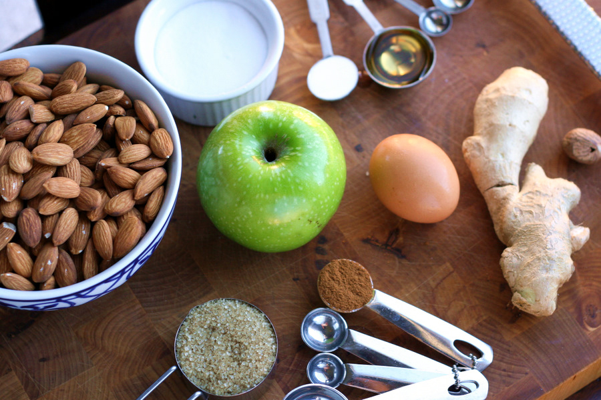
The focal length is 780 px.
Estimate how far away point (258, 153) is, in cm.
40.7
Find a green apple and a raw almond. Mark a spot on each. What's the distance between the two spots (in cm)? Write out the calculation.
Green apple: pixel (271, 175), depth ≈ 39.5 cm
Raw almond: pixel (71, 103), depth ≈ 39.0 cm
Gap in the image plane ≈ 10.6 cm
Depth gap = 39.5 − 39.0 = 0.5 cm
Straight-line distance = √(gap in the image plane² + depth gap²) = √(10.6² + 0.5²) = 10.6 cm
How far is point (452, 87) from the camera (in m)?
0.484
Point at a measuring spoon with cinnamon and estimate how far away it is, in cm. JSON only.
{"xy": [408, 317], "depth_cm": 41.9}
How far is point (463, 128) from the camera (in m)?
0.475
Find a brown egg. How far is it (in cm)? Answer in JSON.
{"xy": [414, 178], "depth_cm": 42.3}
